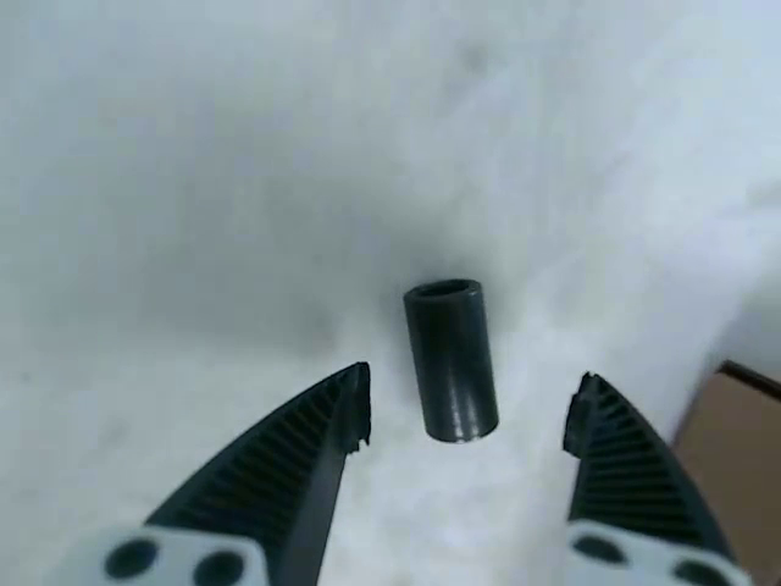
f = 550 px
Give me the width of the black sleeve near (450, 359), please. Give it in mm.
Approx. 18 mm
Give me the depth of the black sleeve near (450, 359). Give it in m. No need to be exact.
Approx. 0.12 m
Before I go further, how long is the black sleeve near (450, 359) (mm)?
Approx. 38 mm
